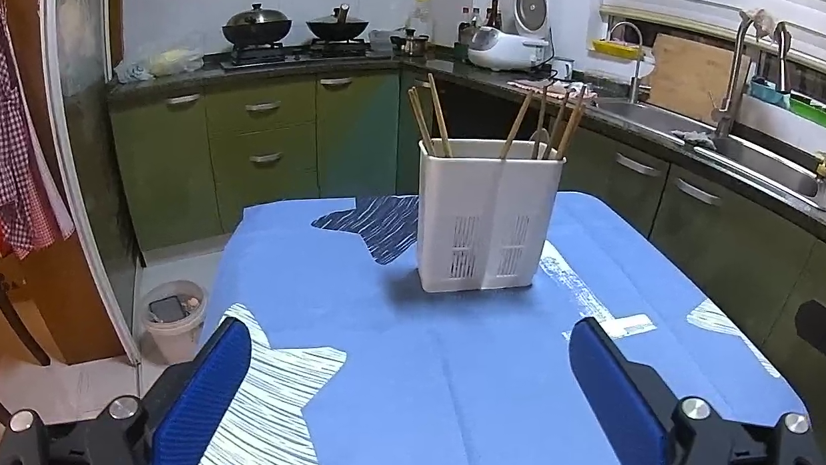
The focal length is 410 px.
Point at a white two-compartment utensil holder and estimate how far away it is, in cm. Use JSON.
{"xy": [484, 210], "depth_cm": 40.4}
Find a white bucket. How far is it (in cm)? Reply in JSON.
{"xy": [177, 339], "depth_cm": 106.6}
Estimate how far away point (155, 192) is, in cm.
146.8
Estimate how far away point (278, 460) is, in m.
0.254
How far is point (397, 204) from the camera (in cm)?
63.7
